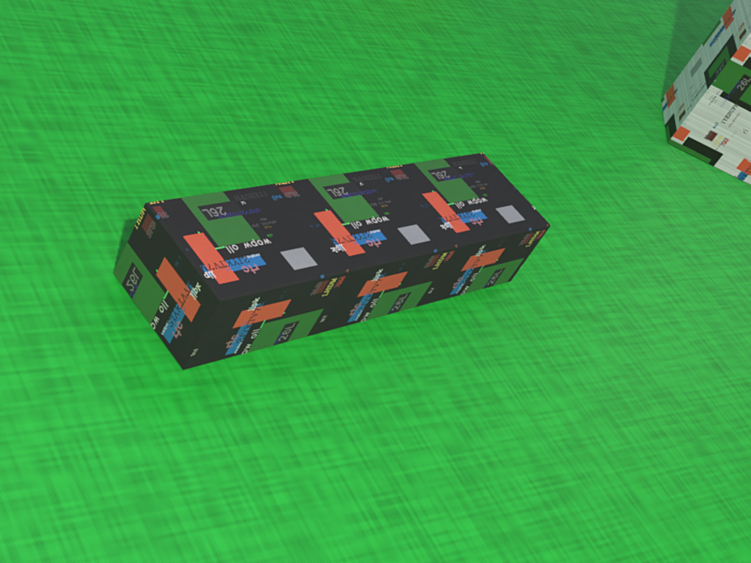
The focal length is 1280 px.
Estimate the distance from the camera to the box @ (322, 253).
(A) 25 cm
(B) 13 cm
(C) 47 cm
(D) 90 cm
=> (C)
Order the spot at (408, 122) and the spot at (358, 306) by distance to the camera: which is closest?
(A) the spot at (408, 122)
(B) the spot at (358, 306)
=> (B)
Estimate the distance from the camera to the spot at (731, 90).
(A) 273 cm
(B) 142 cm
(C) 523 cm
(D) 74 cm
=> (D)
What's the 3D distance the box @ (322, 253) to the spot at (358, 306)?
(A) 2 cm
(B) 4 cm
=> (B)
